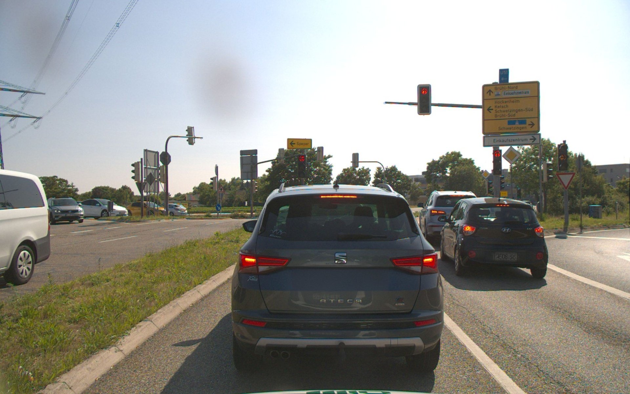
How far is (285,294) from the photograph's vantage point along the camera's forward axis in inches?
154

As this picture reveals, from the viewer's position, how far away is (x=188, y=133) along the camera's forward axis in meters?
40.3

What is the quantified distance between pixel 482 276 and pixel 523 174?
60.5m

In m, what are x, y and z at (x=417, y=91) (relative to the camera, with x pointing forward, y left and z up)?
(24.85, -4.56, 4.57)

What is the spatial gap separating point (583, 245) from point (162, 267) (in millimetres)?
13058

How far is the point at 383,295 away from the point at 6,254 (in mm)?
6891

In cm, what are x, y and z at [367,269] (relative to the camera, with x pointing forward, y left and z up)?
(396, -35, -54)

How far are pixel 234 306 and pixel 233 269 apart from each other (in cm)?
317

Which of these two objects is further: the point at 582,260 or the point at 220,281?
the point at 582,260

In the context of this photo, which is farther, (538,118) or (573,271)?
(538,118)

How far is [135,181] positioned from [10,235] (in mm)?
25019

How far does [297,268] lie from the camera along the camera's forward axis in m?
4.01

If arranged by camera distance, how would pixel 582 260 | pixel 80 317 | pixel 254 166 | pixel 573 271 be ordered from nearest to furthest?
1. pixel 80 317
2. pixel 573 271
3. pixel 582 260
4. pixel 254 166

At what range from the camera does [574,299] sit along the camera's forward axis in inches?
315

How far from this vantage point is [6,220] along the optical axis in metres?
8.25

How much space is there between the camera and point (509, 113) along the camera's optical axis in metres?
24.4

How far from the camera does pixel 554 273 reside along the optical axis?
10531mm

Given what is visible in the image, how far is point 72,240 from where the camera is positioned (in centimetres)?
1809

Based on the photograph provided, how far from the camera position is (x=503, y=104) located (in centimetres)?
2446

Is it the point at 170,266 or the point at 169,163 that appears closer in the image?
the point at 170,266

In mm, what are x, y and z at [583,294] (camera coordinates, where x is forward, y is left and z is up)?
(8425, -4196, -1522)

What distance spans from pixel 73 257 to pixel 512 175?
64.1 meters

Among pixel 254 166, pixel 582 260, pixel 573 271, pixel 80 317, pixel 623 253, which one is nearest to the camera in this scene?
pixel 80 317
